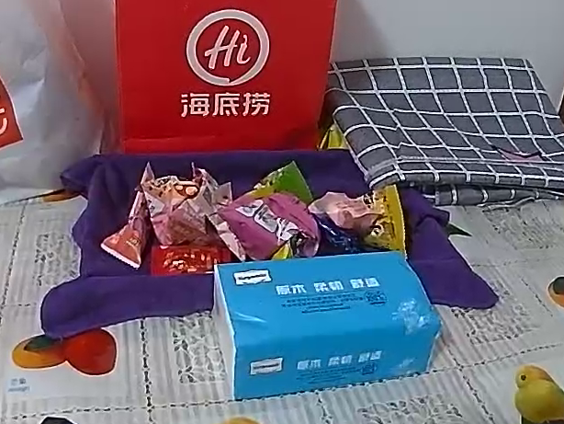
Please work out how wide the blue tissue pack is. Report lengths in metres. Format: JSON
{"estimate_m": 0.100}

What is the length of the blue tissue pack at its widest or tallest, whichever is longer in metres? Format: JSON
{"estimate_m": 0.156}

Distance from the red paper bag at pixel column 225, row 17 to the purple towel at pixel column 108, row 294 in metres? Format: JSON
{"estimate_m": 0.295}

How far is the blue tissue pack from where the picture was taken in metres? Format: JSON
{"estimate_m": 0.391}

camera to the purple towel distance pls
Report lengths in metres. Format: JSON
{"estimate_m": 0.428}

